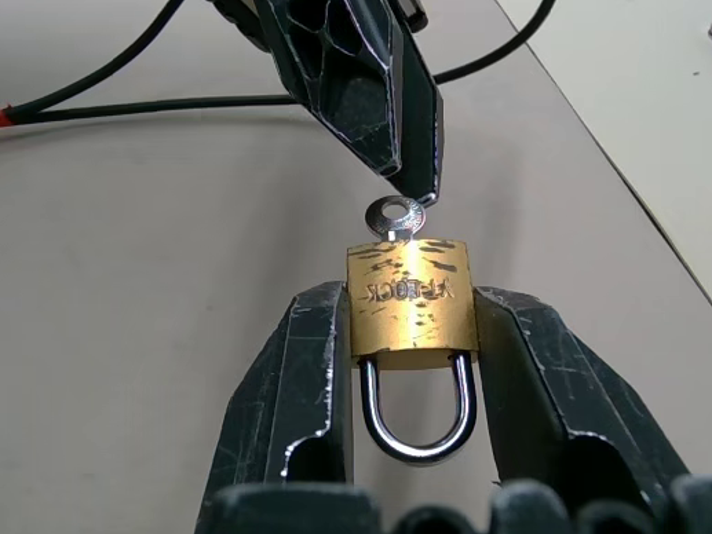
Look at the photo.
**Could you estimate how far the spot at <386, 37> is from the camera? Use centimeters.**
10.7cm

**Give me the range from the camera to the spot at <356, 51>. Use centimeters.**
10.6cm

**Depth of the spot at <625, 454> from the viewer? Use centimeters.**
6.1cm

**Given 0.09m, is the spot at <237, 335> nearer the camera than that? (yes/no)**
no

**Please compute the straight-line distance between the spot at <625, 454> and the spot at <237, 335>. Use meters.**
0.155m

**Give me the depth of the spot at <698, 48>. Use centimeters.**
36.1cm

